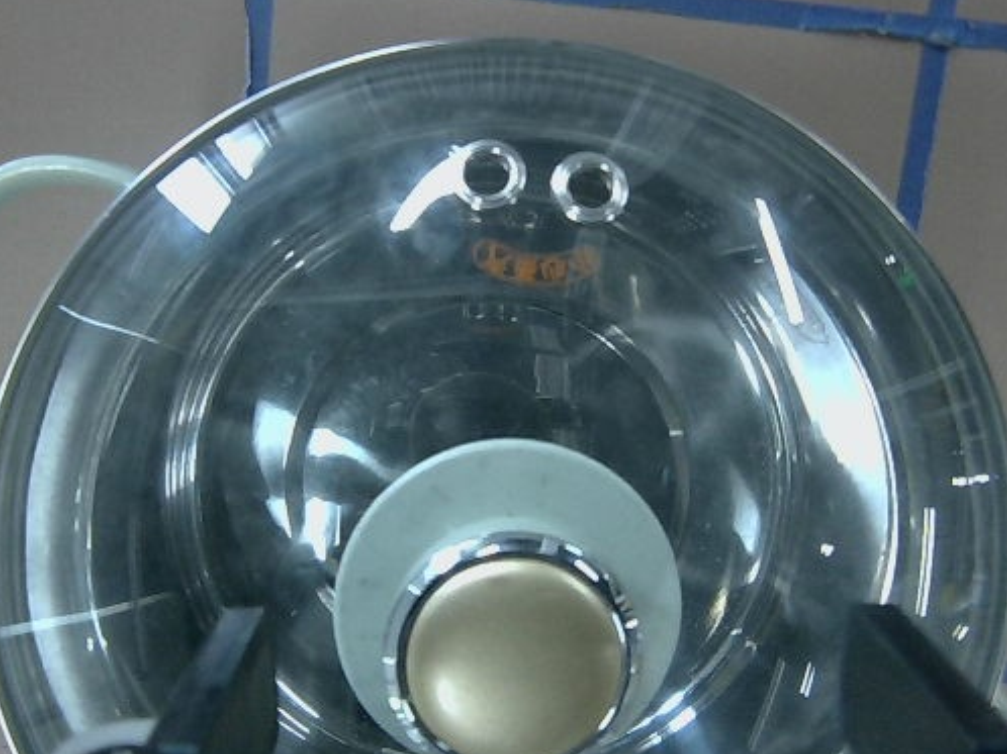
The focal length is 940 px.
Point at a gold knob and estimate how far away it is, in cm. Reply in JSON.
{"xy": [512, 657], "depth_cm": 14.7}
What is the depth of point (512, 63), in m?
0.183
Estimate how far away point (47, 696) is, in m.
0.188
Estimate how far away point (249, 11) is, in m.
0.316
